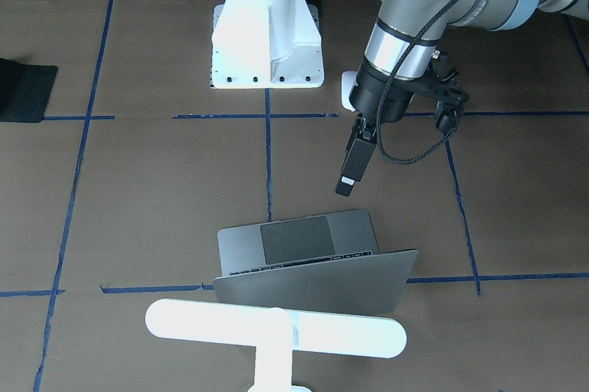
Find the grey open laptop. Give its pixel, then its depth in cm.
(331, 266), 64.1 cm
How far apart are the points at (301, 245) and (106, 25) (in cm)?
75.6
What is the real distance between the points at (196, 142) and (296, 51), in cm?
33.5
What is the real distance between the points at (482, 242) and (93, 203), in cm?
78.9
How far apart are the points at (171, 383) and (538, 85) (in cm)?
105.9
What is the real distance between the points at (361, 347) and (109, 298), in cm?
54.6
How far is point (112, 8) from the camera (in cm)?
111.5
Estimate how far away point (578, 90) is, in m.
1.07
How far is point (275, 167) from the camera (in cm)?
94.3
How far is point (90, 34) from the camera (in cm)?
107.2
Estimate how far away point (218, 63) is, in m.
1.04
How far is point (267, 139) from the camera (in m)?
0.97
